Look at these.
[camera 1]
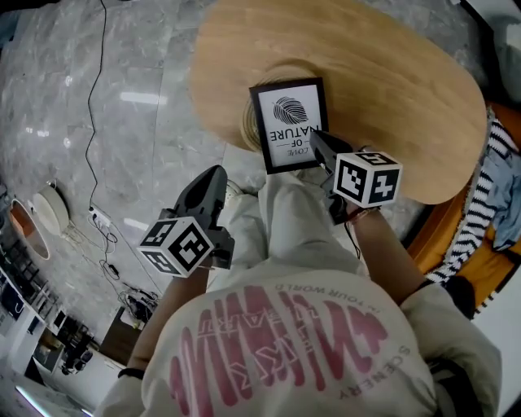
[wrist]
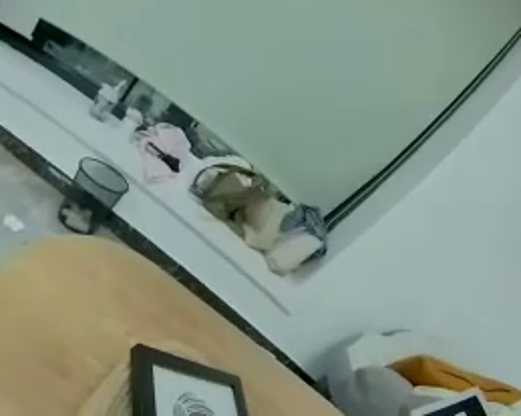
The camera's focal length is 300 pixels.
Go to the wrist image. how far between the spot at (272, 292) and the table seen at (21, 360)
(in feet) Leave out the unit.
4.1
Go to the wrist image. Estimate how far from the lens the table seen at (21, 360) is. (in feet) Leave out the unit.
0.7
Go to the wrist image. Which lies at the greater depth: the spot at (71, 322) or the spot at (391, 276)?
spot at (391, 276)
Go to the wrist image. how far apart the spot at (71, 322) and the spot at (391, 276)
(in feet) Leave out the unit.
4.6
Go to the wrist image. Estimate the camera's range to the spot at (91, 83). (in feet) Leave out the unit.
4.5
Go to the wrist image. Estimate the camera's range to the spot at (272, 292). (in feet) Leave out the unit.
4.7
